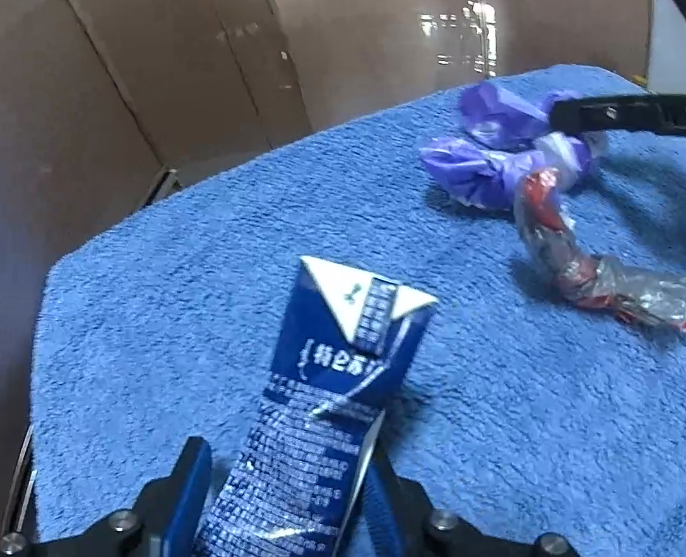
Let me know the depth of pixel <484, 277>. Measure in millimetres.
About 159 mm from the camera.
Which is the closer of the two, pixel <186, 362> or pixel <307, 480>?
Pretty sure it's pixel <307, 480>.
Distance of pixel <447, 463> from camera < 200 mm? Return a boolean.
true
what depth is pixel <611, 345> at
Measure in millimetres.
Its depth is about 131 mm.
